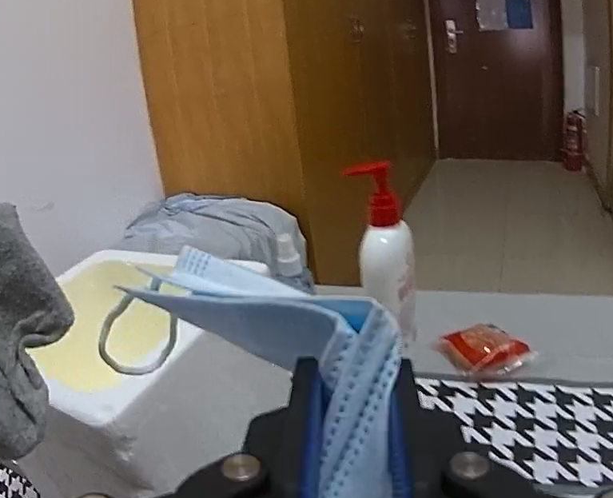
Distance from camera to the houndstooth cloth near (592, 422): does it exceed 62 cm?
No.
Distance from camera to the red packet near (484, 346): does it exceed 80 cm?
No.
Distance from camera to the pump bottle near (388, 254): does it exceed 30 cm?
Yes.
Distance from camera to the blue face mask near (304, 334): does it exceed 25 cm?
No.
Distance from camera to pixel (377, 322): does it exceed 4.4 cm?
Yes.
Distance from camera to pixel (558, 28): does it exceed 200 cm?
Yes.
